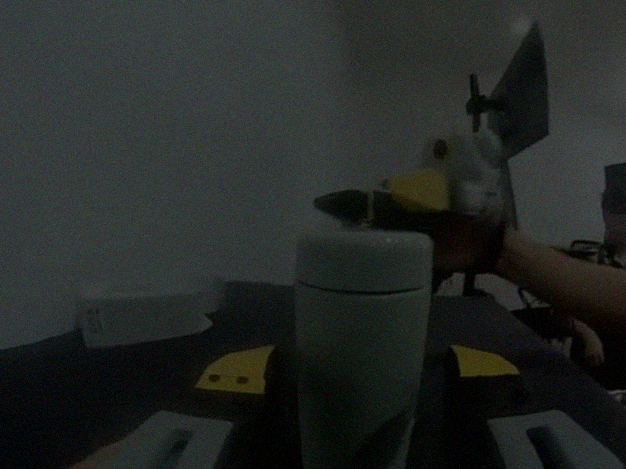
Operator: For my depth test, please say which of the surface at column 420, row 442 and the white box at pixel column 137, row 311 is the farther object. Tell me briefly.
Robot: The white box at pixel column 137, row 311 is further away.
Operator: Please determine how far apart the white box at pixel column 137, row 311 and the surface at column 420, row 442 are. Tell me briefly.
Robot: Around 34.5 centimeters.
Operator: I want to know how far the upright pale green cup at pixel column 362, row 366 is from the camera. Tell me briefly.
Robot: Close to 9.9 centimeters.
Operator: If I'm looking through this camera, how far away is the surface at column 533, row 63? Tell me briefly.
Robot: Roughly 48.9 centimeters from the viewpoint.
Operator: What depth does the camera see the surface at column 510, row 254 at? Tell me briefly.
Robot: Estimated at 25.1 centimeters.
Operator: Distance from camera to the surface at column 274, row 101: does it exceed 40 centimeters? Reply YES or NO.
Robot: YES
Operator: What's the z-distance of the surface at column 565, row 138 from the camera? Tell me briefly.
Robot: Roughly 183.6 centimeters.
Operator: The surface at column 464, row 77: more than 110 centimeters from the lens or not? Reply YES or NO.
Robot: YES
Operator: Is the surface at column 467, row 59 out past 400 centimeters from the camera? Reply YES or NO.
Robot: NO
